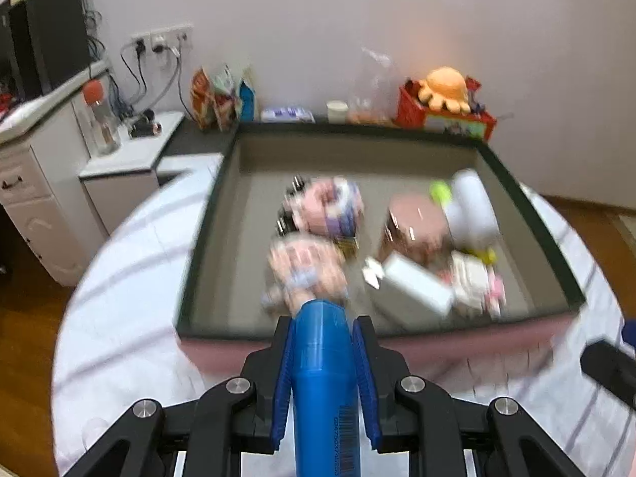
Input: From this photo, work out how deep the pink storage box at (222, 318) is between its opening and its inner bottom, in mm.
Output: 52
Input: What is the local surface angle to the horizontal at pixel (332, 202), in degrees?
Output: 14
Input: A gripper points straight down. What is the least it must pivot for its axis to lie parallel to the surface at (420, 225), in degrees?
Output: 86
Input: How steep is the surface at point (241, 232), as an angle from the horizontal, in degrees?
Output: 2
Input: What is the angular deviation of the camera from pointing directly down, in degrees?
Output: 43
